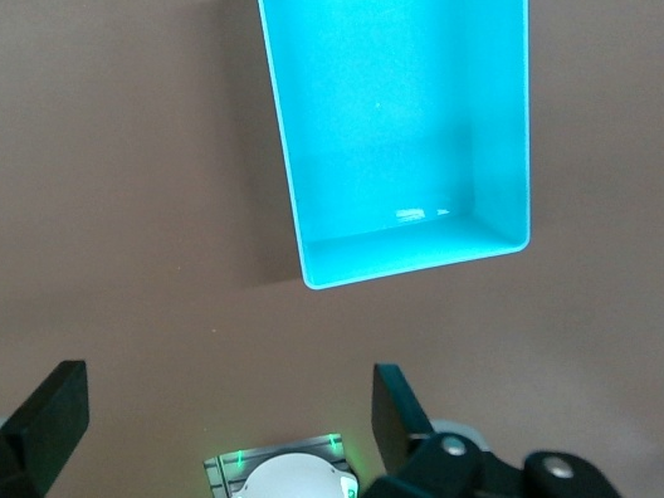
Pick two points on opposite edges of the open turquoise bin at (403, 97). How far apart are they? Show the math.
Physical span ≈ 25.6 cm
Edge pixels: (279, 123), (528, 82)
Span in the image = √((528 − 279)² + (123 − 82)²) = 252 px
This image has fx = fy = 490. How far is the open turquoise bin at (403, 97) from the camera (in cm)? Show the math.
Depth = focal length × physical span / span in the image = 490 × 25.6 / 252 = 49.8 cm
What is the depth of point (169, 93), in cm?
53.5
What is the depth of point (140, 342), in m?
0.612
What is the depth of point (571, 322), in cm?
64.2
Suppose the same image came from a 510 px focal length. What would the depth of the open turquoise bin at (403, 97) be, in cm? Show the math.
Depth = focal length × physical span / span in the image = 510 × 25.6 / 252 = 51.8 cm
